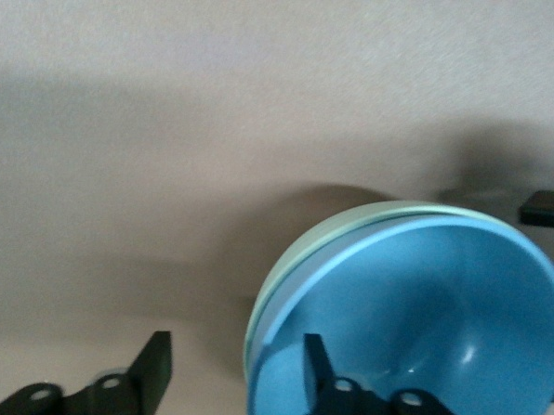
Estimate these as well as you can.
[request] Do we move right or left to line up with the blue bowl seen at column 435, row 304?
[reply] From what I can see, right.
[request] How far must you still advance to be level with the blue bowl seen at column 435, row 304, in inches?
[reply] The blue bowl seen at column 435, row 304: 1.1 in.
